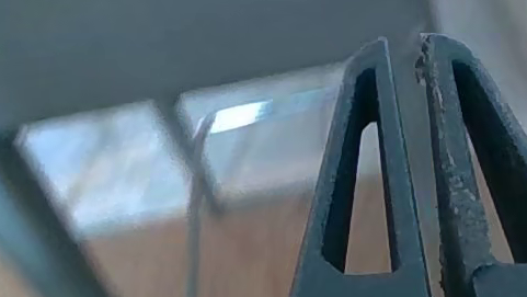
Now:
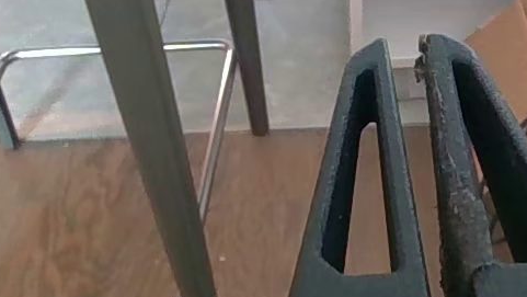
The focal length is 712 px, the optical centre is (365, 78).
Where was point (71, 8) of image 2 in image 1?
hidden
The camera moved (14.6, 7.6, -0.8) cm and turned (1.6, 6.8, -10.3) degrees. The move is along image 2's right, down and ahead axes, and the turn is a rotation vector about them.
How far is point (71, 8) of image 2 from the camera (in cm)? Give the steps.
Match in image 1: hidden, so can't triangulate
Depth by eye ≈ 141.6 cm
